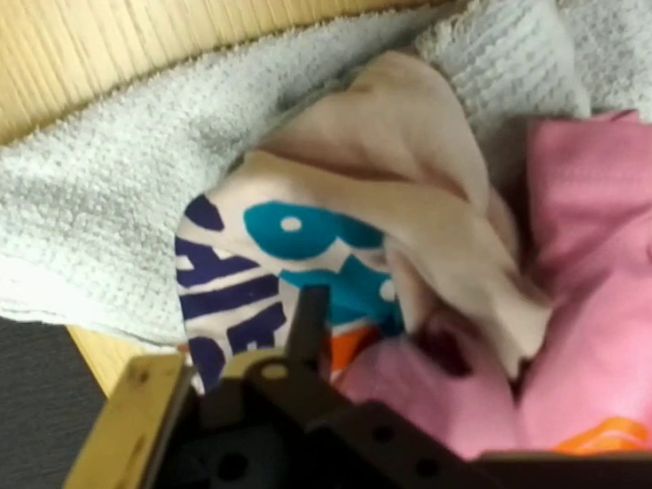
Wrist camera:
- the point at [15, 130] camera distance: 26.2 centimetres
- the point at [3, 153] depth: 24.0 centimetres
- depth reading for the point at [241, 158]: 25.2 centimetres
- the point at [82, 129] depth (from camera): 24.1 centimetres
